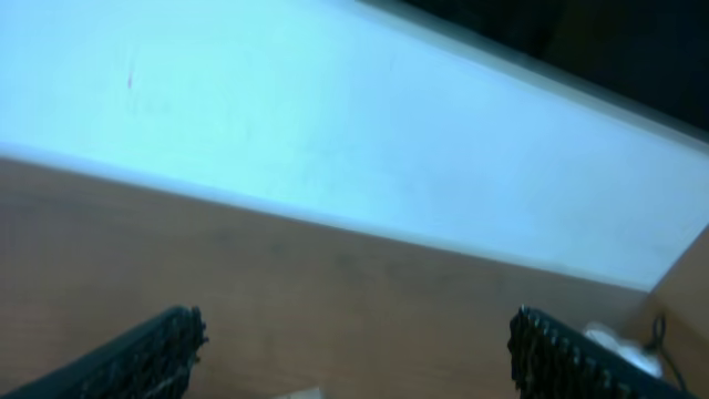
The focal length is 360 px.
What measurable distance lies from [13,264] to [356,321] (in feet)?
1.285

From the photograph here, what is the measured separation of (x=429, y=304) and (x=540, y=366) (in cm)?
50.8

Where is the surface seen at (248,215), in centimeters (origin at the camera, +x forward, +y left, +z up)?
(60.5, 18.3, -2.6)

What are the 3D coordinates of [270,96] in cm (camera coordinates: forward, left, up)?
(57.1, 13.8, 16.4)

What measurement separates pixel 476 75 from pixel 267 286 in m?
0.470

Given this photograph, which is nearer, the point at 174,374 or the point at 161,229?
the point at 174,374

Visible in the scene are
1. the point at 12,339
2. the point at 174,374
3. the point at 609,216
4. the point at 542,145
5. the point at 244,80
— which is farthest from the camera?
the point at 609,216

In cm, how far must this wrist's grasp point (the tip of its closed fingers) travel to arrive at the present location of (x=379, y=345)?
39.9

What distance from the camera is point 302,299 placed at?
1.586 feet

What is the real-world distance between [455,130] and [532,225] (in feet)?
1.012

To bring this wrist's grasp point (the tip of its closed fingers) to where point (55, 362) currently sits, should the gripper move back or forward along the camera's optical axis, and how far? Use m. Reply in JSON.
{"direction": "forward", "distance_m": 0.221}

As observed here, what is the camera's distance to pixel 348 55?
0.555m

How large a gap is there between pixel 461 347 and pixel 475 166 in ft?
1.098

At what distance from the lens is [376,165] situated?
25.84 inches

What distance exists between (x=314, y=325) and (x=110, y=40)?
1.598ft

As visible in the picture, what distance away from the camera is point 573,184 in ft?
2.444

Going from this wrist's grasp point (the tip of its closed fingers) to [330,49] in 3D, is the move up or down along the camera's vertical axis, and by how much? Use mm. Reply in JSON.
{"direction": "up", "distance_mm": 264}

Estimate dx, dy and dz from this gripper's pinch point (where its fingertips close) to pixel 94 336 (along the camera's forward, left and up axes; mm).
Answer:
(251, 255, -99)

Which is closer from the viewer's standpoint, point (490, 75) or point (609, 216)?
point (490, 75)

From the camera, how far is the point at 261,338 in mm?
409

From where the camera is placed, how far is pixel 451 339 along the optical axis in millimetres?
521

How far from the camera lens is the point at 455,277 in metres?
0.665

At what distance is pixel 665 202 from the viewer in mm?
810

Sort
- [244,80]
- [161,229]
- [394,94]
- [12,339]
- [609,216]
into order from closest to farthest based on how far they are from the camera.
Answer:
[12,339] → [161,229] → [244,80] → [394,94] → [609,216]

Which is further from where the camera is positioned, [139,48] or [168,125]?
[168,125]

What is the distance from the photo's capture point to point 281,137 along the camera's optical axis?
606 millimetres

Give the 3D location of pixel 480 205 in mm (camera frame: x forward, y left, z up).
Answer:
(737, -251, -11)
